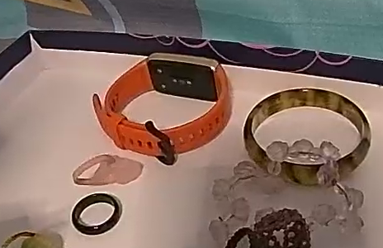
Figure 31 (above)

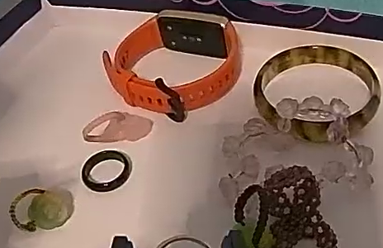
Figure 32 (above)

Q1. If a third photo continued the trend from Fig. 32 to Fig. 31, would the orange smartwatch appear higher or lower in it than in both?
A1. Lower.

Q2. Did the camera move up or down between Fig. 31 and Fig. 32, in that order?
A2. Down.

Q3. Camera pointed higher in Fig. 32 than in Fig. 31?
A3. No.

